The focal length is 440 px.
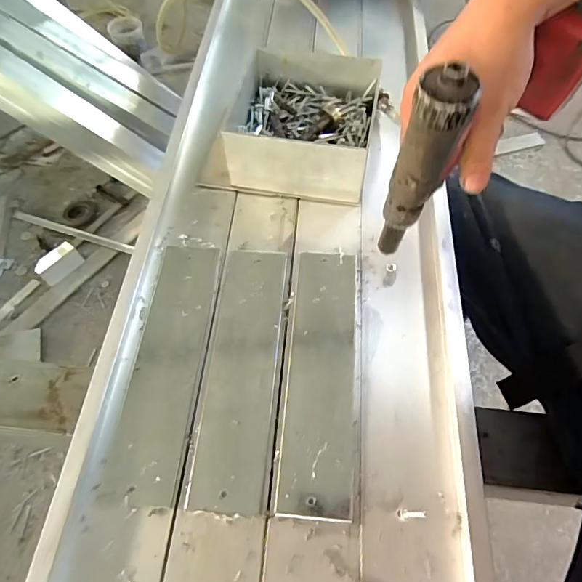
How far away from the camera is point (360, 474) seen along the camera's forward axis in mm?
351

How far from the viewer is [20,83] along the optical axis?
36.69 inches

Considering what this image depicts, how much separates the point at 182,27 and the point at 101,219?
0.929 meters

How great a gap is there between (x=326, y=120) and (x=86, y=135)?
2.403 ft

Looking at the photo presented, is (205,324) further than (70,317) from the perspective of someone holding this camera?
No

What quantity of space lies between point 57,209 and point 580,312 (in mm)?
1232

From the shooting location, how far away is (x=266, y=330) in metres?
0.413

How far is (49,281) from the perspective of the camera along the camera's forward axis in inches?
41.97

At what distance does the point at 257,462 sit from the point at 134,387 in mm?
127

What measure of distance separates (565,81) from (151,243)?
398 mm

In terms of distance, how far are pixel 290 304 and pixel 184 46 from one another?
5.429 ft

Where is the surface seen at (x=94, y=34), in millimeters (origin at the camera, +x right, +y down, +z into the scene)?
(-491, -641, 1098)

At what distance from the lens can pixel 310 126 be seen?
1.667 feet

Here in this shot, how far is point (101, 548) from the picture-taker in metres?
0.328

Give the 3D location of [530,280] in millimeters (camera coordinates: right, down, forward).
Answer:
(247, -10, 457)

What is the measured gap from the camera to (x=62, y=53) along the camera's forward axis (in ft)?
3.330

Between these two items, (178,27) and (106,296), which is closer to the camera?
(106,296)

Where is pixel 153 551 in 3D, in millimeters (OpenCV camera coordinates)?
(-103, 195, 329)

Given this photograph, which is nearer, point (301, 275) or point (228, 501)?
point (228, 501)

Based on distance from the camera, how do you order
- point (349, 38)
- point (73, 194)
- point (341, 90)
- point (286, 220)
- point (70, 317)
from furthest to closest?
1. point (73, 194)
2. point (70, 317)
3. point (349, 38)
4. point (341, 90)
5. point (286, 220)

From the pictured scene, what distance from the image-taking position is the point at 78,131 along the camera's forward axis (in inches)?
39.41

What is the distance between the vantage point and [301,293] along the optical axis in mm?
433

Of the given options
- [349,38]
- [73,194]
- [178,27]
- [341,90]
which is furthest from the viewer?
[178,27]
